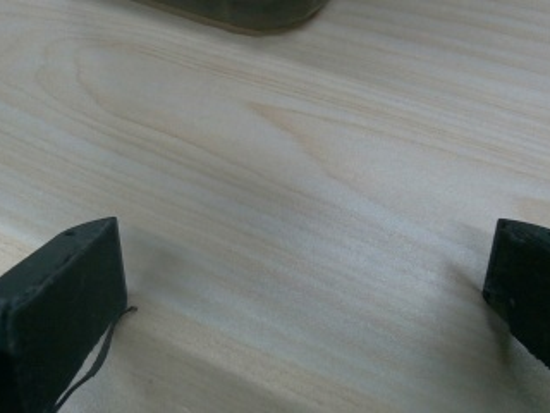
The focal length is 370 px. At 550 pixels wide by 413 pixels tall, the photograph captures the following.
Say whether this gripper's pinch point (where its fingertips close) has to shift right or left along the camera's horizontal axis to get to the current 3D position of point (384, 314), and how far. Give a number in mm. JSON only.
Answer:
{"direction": "right", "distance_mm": 20}

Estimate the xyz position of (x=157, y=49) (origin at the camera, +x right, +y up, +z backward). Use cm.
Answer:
(-4.4, 5.9, -13.8)

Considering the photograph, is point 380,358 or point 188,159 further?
point 188,159

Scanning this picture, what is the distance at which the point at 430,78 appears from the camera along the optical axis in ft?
0.432

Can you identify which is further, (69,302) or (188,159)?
(188,159)

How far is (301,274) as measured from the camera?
99 mm

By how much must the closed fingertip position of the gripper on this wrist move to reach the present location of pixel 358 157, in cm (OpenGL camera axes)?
(1.8, 2.2, -0.4)

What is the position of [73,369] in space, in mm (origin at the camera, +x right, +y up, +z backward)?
(-36, -29, -65)

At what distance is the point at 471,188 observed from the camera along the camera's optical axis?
0.111 m

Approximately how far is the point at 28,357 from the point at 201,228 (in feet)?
0.182

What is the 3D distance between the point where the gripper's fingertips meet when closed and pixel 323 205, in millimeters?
10

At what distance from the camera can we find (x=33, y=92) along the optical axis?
12.9 centimetres

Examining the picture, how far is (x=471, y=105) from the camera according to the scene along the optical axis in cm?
12.6

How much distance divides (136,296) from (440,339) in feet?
0.253

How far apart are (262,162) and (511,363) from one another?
0.083 metres

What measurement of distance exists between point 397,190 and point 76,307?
0.088 meters

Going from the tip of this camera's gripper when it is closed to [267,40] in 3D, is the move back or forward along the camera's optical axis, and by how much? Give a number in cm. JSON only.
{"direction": "forward", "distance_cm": 2.8}

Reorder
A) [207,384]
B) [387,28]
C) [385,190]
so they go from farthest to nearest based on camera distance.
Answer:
1. [387,28]
2. [385,190]
3. [207,384]

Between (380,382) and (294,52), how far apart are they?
0.111 metres

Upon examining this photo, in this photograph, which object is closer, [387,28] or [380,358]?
[380,358]

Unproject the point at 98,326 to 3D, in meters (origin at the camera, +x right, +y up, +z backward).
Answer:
(-0.034, -0.023, -0.072)

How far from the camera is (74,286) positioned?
2.55 inches

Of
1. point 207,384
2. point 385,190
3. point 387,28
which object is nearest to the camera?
point 207,384

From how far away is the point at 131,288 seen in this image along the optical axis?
97mm

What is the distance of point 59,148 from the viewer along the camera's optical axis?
0.118 meters

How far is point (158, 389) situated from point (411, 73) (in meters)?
0.126

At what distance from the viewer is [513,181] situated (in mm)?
112
